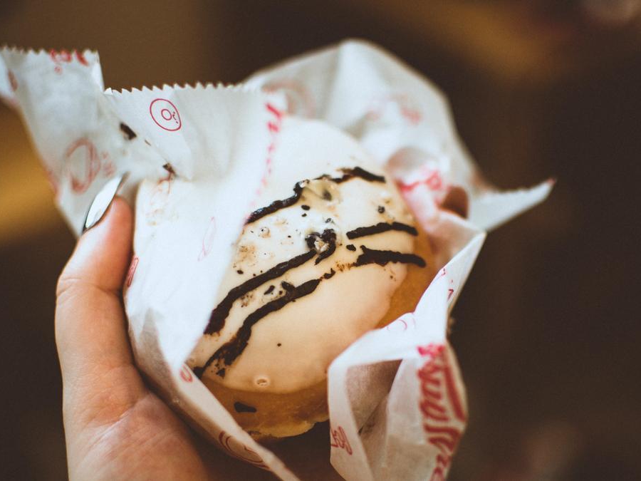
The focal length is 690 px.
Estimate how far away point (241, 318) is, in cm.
19.5
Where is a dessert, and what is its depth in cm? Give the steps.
Pixel: (308, 281)
Edges: (243, 427), (364, 152)
Apparent size = sqrt((364 - 243)^2 + (427 - 152)^2) = 300 px
Physical size ≈ 8.7 cm
Distance = focal length * physical size / apparent size = 690 * 8.7 / 300 = 20.0 cm
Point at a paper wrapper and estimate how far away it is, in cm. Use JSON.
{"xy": [217, 195], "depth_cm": 20.3}
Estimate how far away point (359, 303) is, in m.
0.201
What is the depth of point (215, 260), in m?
0.188
